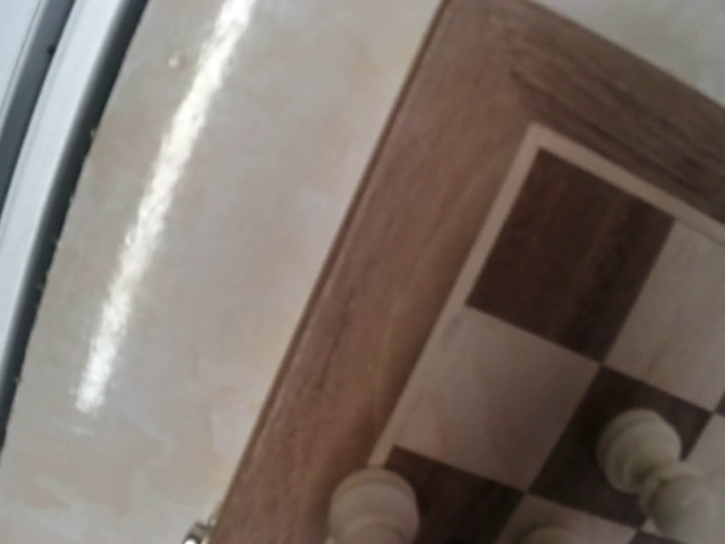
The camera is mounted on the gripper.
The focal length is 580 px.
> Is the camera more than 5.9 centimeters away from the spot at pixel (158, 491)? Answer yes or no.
Yes.
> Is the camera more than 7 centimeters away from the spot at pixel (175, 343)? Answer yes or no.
Yes.
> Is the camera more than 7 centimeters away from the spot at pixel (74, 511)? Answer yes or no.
Yes.
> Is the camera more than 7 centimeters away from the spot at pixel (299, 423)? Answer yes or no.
Yes.
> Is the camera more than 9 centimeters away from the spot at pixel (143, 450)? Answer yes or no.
Yes.
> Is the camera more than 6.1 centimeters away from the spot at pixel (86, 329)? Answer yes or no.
Yes.
